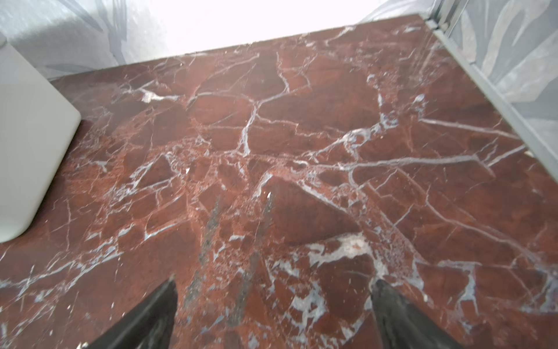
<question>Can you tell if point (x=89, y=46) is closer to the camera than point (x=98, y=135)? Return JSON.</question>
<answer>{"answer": false}</answer>
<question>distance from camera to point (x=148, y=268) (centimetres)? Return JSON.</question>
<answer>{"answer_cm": 18.0}</answer>
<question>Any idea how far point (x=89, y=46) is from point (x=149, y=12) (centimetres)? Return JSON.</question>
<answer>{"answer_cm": 15.1}</answer>
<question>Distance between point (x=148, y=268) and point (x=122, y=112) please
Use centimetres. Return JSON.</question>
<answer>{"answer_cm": 23.2}</answer>
